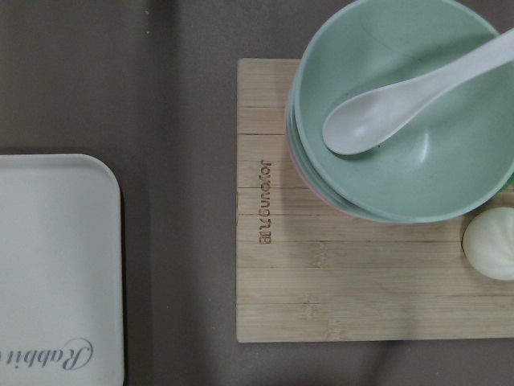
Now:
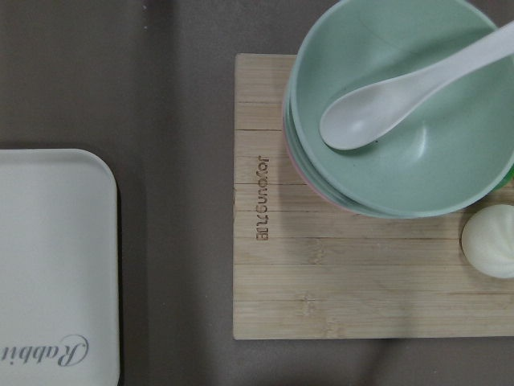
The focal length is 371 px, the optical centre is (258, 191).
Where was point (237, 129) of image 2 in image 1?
[239, 133]
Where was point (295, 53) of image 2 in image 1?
[299, 58]
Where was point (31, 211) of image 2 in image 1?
[35, 215]
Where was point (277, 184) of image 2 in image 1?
[280, 188]
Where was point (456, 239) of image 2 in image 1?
[458, 241]
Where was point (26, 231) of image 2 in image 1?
[30, 235]
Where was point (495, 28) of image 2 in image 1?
[496, 34]
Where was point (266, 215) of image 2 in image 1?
[269, 218]
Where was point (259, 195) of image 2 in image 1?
[262, 199]
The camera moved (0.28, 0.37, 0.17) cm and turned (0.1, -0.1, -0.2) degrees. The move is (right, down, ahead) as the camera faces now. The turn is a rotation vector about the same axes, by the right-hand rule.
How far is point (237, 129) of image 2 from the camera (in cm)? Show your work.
Same point in image 1: (239, 133)
Lens distortion: small
Without the rotation = (239, 133) rotated by (-0.1, 0.1, 0.2) degrees = (240, 134)
Disparity in y = 134 - 129 = 5 px, too small to triangulate
Depth: about 30.7 cm
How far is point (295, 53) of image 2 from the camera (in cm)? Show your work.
Same point in image 1: (299, 58)
Lens distortion: small
Without the rotation = (299, 58) rotated by (-0.1, 0.1, 0.2) degrees = (300, 59)
Disparity in y = 59 - 53 = 6 px, too small to triangulate
Depth: about 32.0 cm
